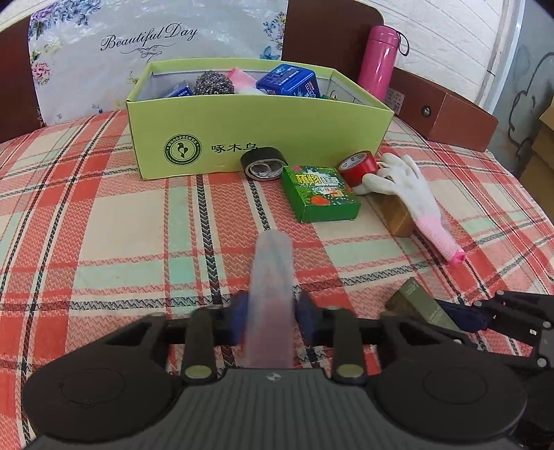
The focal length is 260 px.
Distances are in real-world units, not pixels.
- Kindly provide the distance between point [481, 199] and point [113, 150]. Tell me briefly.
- About 561 mm.
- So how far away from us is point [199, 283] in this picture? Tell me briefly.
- Approximately 171 mm.
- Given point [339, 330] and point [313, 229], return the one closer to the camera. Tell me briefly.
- Going with point [339, 330].
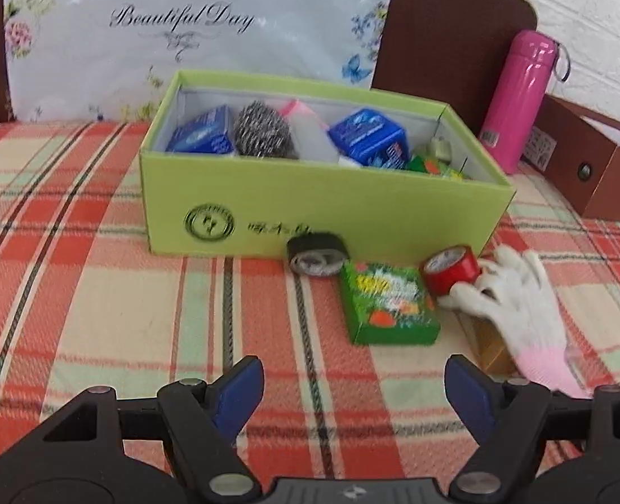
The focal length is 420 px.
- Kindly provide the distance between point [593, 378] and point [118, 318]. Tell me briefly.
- About 357 mm.
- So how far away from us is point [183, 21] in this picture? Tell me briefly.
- Approximately 419 mm.
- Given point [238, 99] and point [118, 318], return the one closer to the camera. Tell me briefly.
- Going with point [118, 318].
